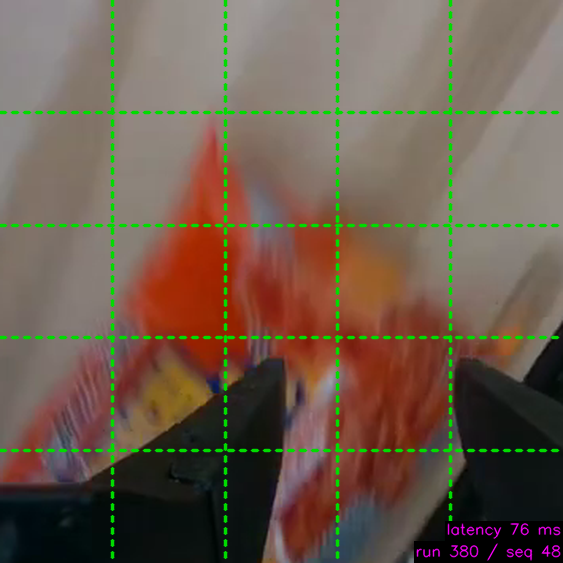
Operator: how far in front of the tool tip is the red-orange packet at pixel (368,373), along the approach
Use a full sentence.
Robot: Projected onto the approach axis, the distance from the fingertips to the red-orange packet at pixel (368,373) comes to 4.4 centimetres.
